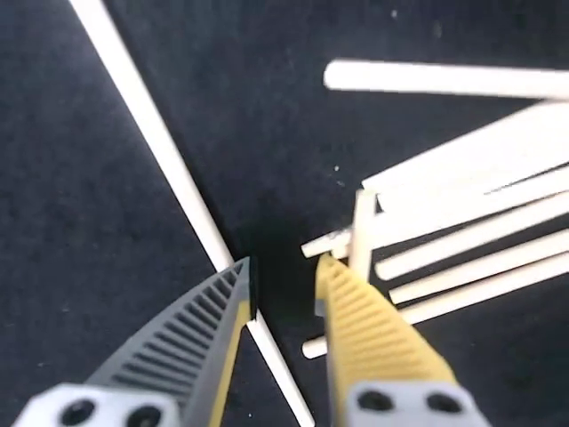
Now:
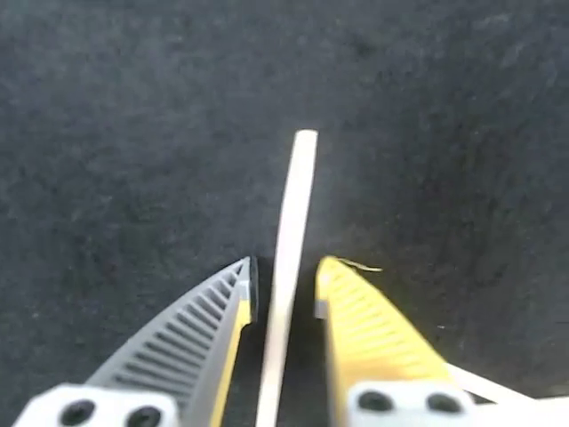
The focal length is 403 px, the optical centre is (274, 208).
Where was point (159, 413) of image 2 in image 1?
on the gripper
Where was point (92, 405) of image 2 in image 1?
on the gripper
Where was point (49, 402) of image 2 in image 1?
on the gripper
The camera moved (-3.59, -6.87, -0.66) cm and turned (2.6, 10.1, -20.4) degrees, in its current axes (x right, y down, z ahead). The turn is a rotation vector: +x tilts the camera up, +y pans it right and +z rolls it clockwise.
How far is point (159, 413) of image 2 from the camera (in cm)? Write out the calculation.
Same point in image 1: it moves with the camera, so can't triangulate
Depth by eye ~ 7.1 cm
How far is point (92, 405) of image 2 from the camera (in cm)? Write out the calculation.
Same point in image 1: it moves with the camera, so can't triangulate
Depth by eye ~ 7.2 cm
